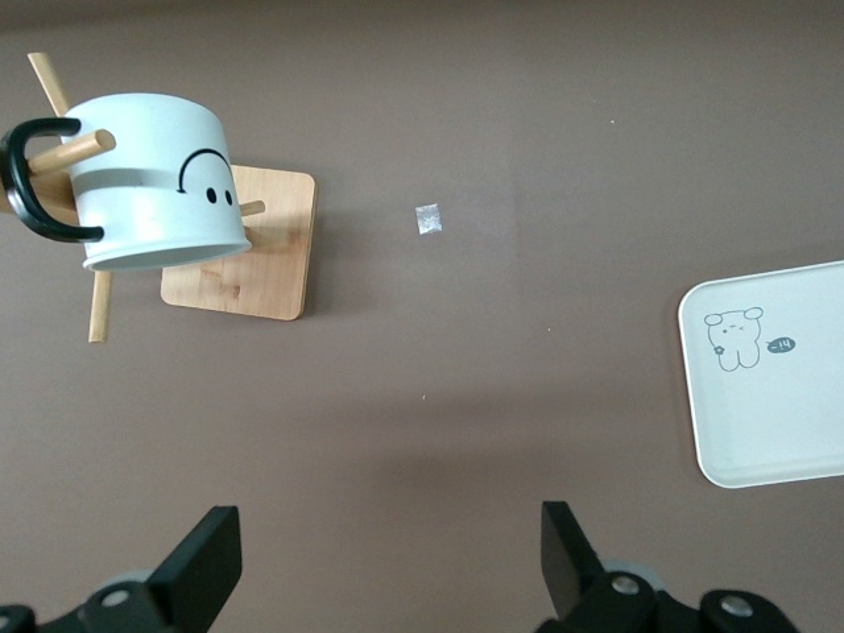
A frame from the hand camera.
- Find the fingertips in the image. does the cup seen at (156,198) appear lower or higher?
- higher
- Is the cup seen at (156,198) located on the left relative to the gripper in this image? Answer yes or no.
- yes
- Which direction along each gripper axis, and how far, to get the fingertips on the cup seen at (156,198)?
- left by 0.138 metres, up by 0.120 metres, forward by 0.125 metres
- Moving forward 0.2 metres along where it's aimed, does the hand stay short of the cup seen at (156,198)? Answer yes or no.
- no
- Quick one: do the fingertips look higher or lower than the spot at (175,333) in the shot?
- lower
